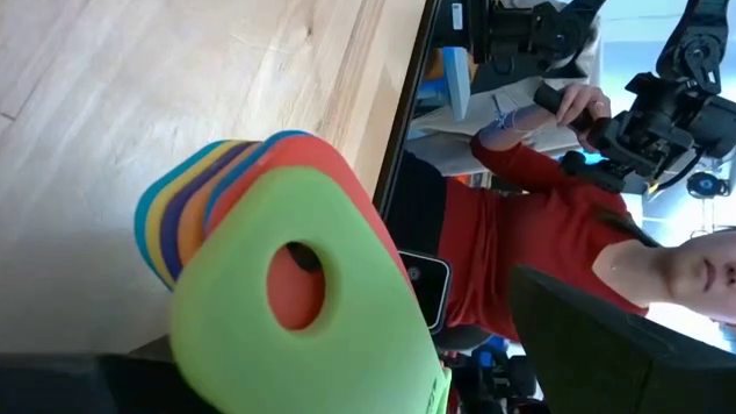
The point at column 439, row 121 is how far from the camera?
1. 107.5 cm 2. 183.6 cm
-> 1
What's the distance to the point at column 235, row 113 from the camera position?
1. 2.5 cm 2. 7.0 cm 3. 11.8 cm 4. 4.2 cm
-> 3
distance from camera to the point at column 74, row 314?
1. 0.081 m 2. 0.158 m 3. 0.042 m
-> 1
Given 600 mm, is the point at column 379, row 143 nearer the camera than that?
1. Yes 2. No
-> 1
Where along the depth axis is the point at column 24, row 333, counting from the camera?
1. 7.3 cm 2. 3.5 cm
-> 1
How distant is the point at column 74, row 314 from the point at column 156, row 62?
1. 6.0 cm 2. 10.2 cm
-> 1
